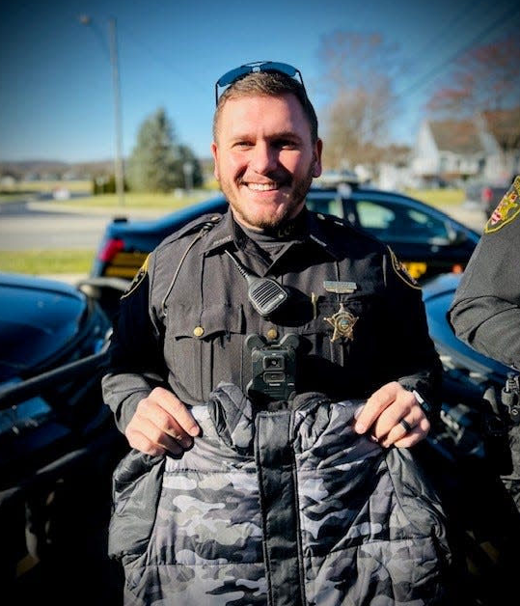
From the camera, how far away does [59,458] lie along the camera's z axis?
81.1 inches

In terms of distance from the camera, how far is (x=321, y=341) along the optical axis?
135 cm

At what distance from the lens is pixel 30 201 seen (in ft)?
136

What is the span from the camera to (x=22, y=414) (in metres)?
2.02

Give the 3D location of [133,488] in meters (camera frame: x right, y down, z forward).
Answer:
(-0.30, 0.44, 1.22)

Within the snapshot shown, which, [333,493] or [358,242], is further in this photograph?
[358,242]

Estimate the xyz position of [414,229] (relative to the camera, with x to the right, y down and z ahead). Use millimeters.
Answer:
(1677, -802, 5690)

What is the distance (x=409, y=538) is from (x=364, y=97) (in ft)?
109

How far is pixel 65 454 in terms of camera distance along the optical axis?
211 cm

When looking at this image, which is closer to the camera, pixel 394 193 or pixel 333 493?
pixel 333 493

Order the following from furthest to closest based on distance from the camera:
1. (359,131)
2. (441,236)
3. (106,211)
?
(359,131) > (106,211) > (441,236)

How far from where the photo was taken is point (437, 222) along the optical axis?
18.2 feet

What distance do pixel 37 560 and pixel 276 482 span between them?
1466 mm

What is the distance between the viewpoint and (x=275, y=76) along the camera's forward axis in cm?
136

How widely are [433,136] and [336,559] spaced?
69.0 metres

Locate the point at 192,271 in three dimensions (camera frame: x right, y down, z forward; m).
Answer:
(-0.19, -0.09, 1.43)

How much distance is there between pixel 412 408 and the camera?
1.20 m

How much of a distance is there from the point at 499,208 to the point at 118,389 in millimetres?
1223

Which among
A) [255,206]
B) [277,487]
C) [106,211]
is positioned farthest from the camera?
[106,211]

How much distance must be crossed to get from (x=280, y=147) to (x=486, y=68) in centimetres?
3520

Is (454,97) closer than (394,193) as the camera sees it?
No

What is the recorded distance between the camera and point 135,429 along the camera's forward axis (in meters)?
1.20

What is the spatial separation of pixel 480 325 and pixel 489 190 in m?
15.7
